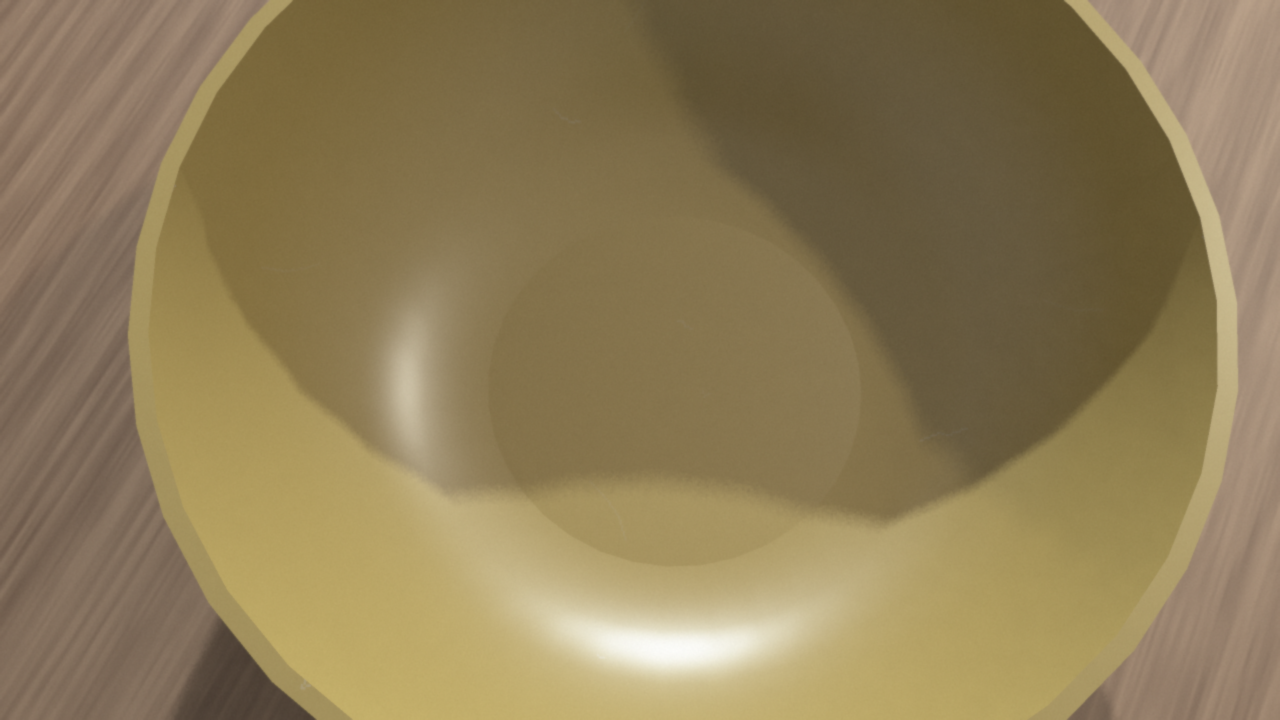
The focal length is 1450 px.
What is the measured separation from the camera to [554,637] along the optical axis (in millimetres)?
242

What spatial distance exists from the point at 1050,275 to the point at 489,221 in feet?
0.337

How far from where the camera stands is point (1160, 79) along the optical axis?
294 millimetres

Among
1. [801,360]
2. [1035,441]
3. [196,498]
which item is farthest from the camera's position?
[801,360]

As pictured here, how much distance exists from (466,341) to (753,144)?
67 millimetres

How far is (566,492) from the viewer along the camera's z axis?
10.12 inches

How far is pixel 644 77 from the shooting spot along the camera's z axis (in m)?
0.276

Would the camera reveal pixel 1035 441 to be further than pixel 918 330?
No

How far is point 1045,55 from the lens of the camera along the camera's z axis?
0.247 meters

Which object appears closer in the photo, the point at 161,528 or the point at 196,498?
the point at 196,498

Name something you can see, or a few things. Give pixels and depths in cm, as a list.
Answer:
- bowl (683,356): 26.7 cm

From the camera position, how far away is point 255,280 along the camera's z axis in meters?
0.243

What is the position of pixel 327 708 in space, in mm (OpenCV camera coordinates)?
(-42, 47, 196)

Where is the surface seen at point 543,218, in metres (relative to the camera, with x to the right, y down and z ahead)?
(-0.018, -0.027, 0.276)

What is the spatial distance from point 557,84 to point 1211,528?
144 millimetres

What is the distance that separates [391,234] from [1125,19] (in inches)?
6.19

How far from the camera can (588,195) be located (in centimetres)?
27.8

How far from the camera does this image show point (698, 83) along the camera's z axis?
0.276m
